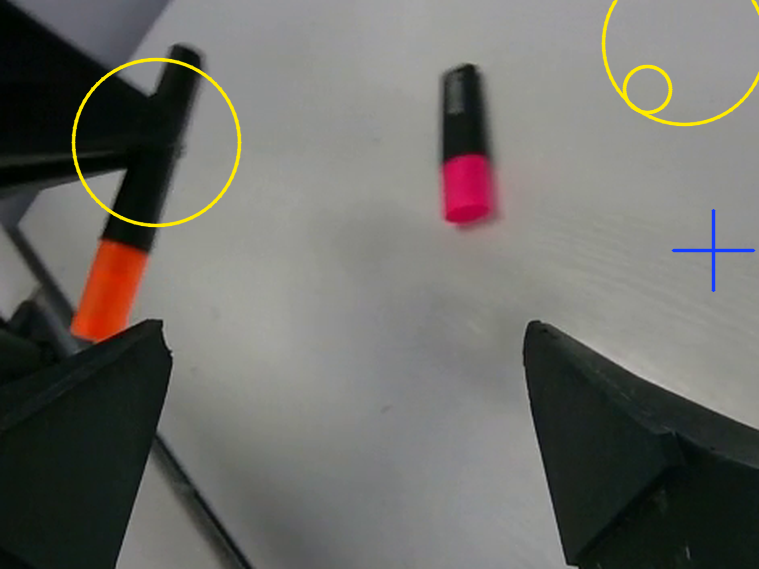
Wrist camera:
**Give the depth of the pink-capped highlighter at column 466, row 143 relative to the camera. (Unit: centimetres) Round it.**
35 cm

